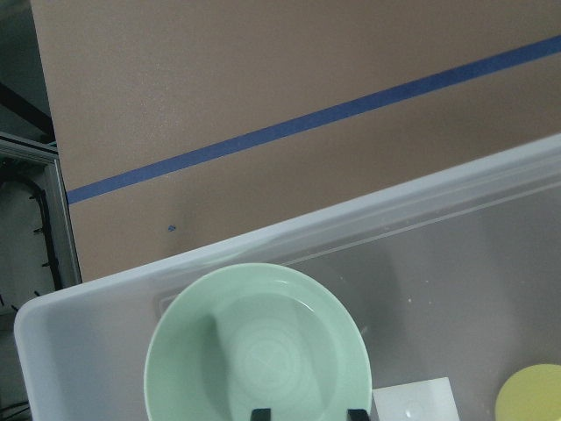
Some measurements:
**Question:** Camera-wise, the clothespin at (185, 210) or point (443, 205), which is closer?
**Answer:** No clothespin in view.

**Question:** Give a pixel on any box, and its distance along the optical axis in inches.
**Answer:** (88, 307), 11.6 in

